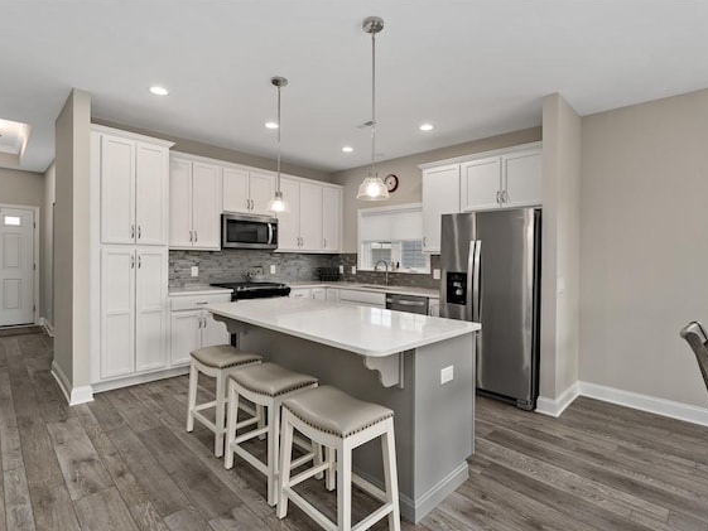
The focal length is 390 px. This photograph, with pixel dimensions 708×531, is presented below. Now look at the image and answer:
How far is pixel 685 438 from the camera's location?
9.42 feet

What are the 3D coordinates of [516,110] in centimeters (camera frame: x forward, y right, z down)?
(367, 154, -147)

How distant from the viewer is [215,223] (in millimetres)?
4688

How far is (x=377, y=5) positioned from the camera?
2.14 meters

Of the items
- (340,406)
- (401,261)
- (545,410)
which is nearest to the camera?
(340,406)

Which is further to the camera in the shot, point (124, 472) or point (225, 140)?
point (225, 140)

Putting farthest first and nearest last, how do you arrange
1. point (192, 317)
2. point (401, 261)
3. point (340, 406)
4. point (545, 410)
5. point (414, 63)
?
point (401, 261)
point (192, 317)
point (545, 410)
point (414, 63)
point (340, 406)

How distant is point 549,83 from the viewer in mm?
3098

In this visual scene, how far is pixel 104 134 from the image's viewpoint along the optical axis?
3524 mm

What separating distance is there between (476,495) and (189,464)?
5.67ft

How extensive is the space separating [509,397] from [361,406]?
2.27m

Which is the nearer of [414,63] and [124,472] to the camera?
[124,472]

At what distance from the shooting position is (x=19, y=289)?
6.46 m

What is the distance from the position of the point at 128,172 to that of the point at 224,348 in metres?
2.12

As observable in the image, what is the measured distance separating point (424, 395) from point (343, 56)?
2282 millimetres

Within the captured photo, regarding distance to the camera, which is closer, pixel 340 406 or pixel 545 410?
pixel 340 406

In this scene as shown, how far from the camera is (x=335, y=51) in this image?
8.59 feet

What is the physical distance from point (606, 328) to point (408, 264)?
2468mm

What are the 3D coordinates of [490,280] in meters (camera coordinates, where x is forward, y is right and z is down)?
(3.61, 1.27, 0.14)

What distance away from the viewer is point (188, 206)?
4464mm

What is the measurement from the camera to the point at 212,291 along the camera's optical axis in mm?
4269

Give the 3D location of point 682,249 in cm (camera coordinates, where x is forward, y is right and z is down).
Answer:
(324, 272, -14)

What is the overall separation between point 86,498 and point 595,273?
166 inches
